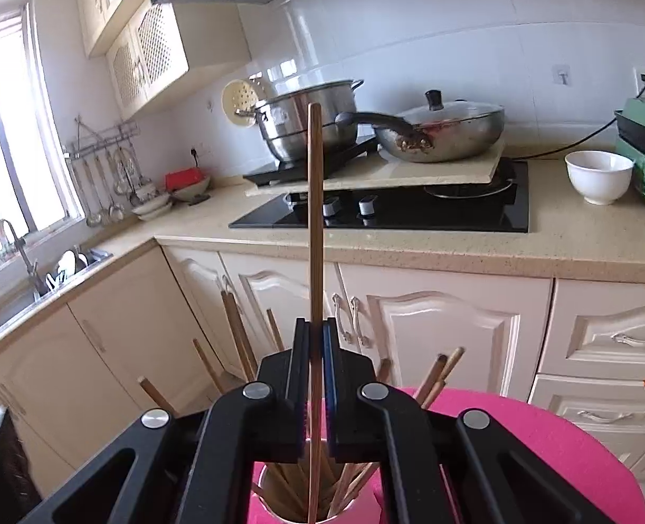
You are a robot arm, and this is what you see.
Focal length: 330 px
Does this frame include the wok? -> yes
Give a pixel on a hob, and its distance along the optical axis in centimetres. -> 393,211, 67.2 centimeters
Find any cup. Give the pixel, then the depth in centimetres. -> 344,522, 17.7 centimeters
